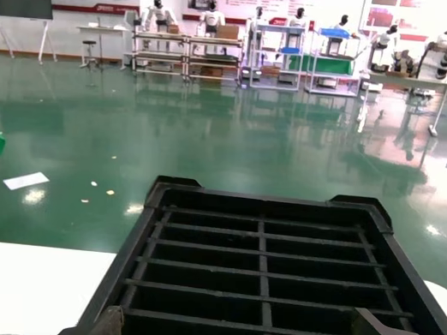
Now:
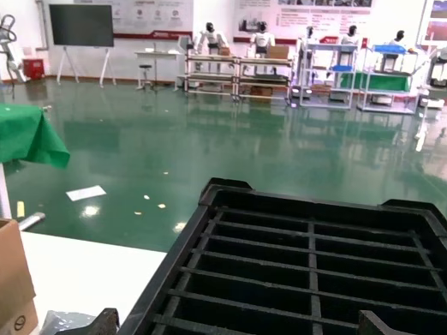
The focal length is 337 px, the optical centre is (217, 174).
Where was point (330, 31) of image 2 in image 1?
[278, 12]
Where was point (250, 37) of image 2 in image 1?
[200, 15]
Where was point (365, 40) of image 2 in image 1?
[312, 23]
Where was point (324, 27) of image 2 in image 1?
[273, 8]
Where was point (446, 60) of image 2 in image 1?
[385, 45]
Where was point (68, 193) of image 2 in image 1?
[5, 181]
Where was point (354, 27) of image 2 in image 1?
[301, 10]
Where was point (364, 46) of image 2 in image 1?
[311, 29]
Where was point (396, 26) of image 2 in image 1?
[341, 10]
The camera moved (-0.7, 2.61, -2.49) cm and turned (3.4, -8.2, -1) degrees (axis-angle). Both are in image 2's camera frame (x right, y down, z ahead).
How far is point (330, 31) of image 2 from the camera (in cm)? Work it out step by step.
Same point in image 1: (278, 12)
Lens distortion: small
Without the rotation = (278, 12) rotated by (-3.4, 8.2, 1) degrees = (330, 32)
Parallax in y = 32 - 31 = 1 px, too small to triangulate
Depth ≈ 620.8 cm
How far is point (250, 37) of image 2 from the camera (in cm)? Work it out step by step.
Same point in image 1: (200, 15)
Lens distortion: small
Without the rotation = (200, 15) rotated by (-3.4, 8.2, 1) degrees = (251, 38)
Parallax in x = 251 - 250 = 1 px, too small to triangulate
Depth ≈ 644.9 cm
